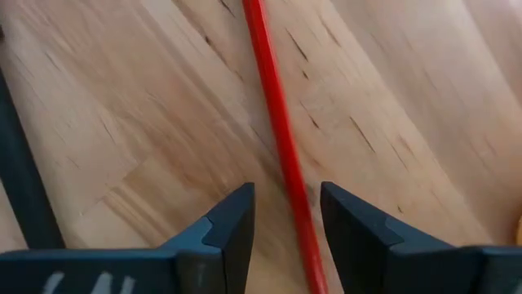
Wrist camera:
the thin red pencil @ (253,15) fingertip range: 6.9 centimeters.
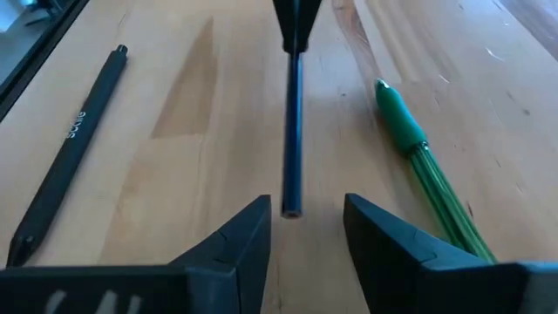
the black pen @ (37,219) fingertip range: 11.8 centimeters.
